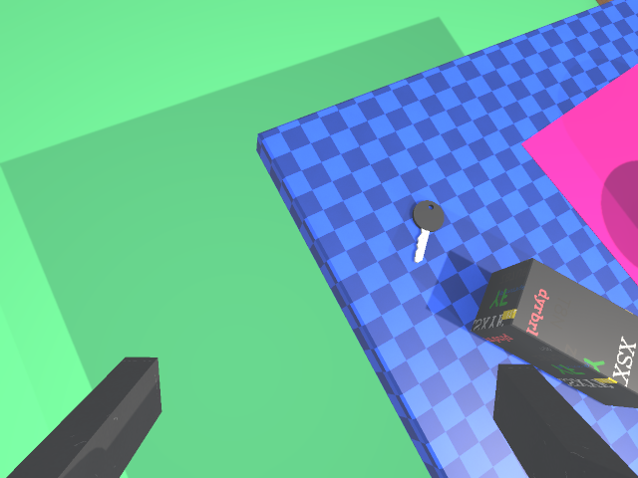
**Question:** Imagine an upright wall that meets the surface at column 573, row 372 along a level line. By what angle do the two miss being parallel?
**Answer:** 0 degrees

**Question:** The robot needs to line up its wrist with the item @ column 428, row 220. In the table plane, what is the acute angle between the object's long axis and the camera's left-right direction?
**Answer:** 89 degrees

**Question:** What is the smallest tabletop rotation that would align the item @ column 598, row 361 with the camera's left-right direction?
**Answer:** 27 degrees

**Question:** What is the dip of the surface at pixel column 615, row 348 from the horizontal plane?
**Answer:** 0 degrees

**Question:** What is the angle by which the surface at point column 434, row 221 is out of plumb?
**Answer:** 90 degrees

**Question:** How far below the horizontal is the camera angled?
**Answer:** 70 degrees

